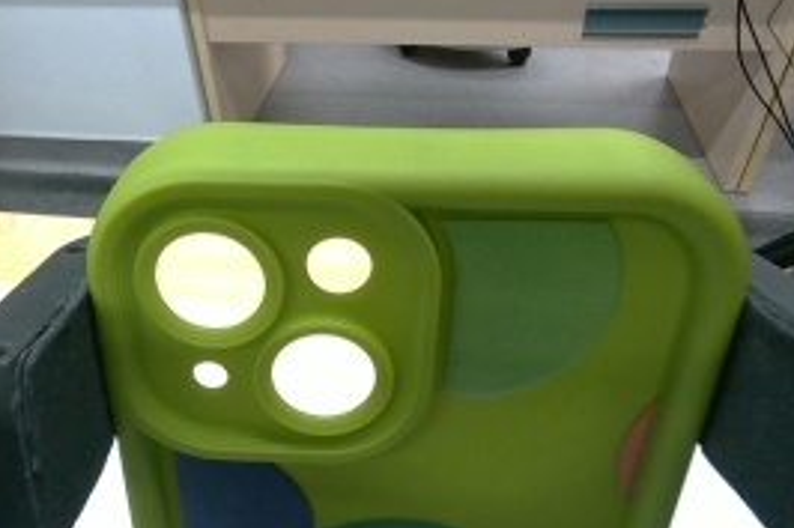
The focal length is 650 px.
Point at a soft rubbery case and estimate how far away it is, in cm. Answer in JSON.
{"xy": [410, 410], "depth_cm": 7.9}
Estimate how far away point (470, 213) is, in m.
0.072
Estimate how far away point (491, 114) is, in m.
1.733
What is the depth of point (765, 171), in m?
1.452
